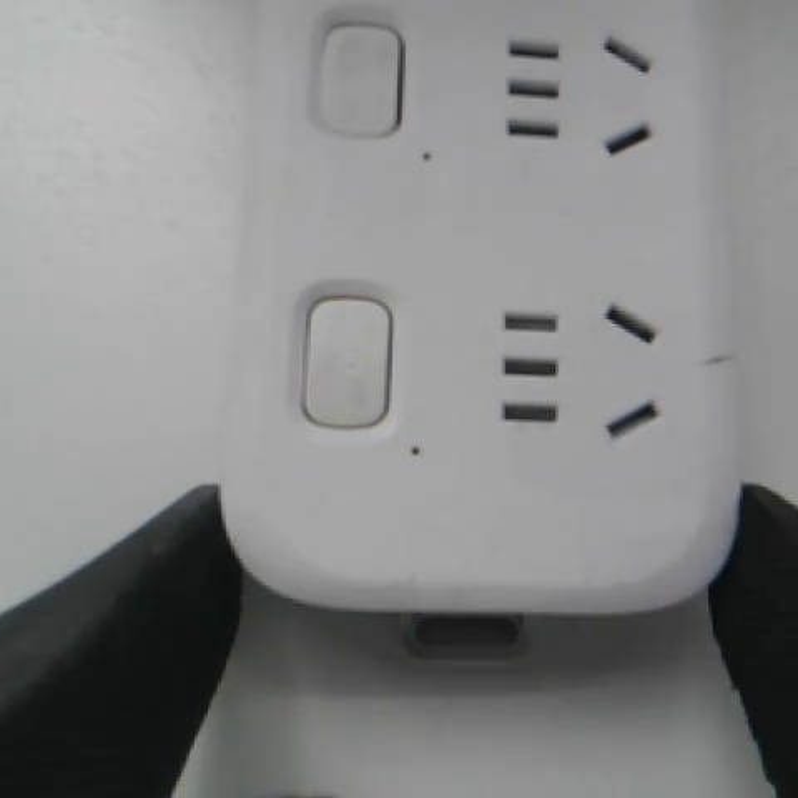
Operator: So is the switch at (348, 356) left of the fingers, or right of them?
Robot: left
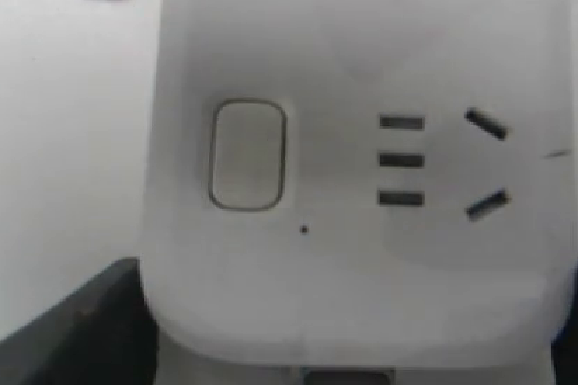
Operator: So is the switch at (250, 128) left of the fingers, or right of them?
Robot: left
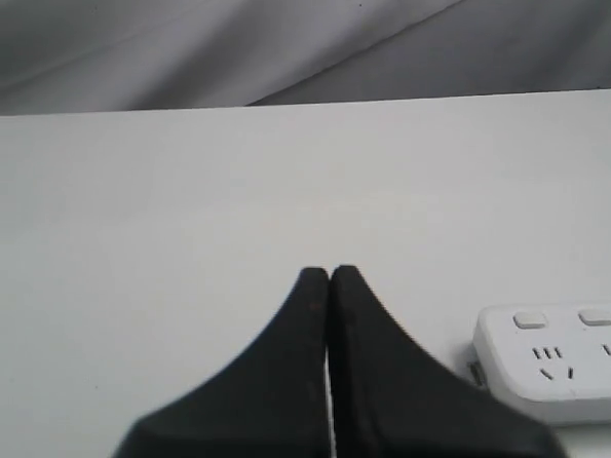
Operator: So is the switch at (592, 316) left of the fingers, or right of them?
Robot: right
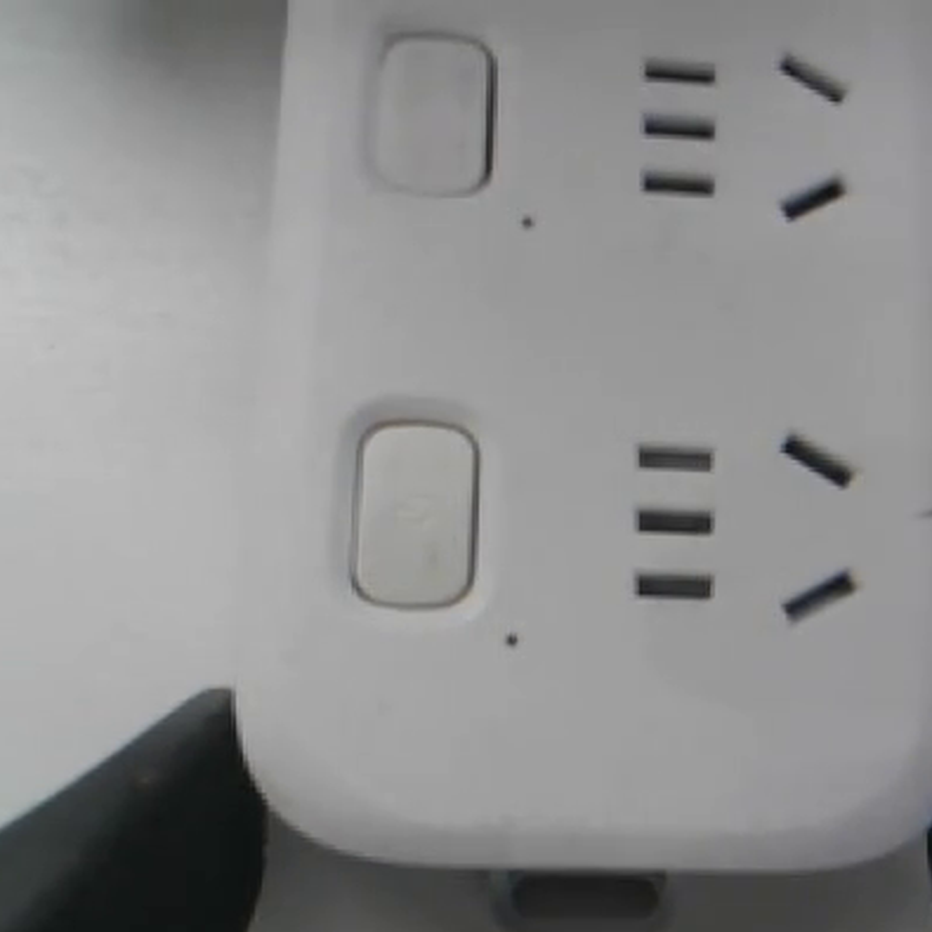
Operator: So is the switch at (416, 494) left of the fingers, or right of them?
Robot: left
